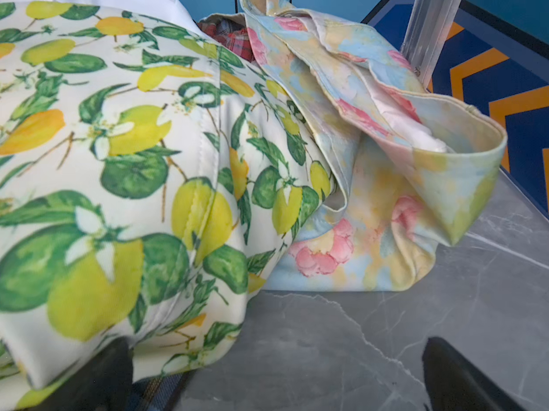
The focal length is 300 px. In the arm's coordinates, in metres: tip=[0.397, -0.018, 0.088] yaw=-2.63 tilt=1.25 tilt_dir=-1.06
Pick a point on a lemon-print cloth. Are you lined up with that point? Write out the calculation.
Lemon-print cloth: pixel (138, 171)
Going straight down, the gripper lands at: (272, 408)
Gap right in the picture ≈ -0.043 m
Gap up in the picture ≈ 0.039 m
Picture right, in the arm's axes = (cos(yaw), sin(yaw)) = (cos(-2.63), sin(-2.63)) = (-0.872, -0.490)
Picture up, in the arm's axes = (-sin(yaw), cos(yaw)) = (0.490, -0.872)
Move = gap right × picture right + gap up × picture up = -0.043 × (-0.872, -0.490) + 0.039 × (0.490, -0.872) = (0.057, -0.013) m
Goal = tip + move = (0.397, -0.018) + (0.057, -0.013) = (0.454, -0.031) m
Distance to move = √(0.057² + (-0.013)²) = 0.058 m
Lined up (within 0.02 m)? 0.058 ≥ 0.02, so no
